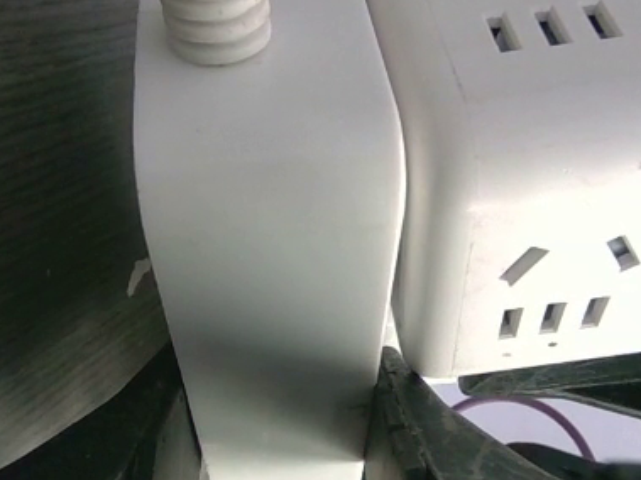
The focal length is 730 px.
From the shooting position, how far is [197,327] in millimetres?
100

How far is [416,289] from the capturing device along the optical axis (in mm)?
104

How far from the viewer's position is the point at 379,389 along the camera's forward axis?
11.4 centimetres

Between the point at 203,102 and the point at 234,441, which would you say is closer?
the point at 203,102

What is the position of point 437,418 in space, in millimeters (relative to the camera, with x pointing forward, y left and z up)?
(100, -16, -24)

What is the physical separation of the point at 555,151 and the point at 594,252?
0.019 m

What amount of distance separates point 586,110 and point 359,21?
0.030 m

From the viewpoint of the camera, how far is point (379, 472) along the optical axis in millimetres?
107

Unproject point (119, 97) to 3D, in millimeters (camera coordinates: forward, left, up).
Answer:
(130, 36, 25)

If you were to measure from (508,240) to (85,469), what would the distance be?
2.31 inches

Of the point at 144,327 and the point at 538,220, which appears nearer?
the point at 538,220

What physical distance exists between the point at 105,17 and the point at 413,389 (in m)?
0.078

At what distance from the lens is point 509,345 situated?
11.5 centimetres

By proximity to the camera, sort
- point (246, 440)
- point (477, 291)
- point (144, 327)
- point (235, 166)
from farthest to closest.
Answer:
point (144, 327) > point (246, 440) > point (477, 291) > point (235, 166)

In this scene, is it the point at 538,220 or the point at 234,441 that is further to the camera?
the point at 234,441

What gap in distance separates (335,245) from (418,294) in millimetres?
19

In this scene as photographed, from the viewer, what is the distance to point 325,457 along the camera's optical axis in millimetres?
132

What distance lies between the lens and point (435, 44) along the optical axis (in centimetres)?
9.5

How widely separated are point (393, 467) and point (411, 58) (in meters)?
0.052

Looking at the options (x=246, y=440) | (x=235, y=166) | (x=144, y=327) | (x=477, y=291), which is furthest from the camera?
(x=144, y=327)

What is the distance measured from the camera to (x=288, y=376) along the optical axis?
0.112 metres

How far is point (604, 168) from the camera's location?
8.9 cm

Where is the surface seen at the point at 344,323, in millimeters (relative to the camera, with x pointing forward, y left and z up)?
(104, -3, -12)
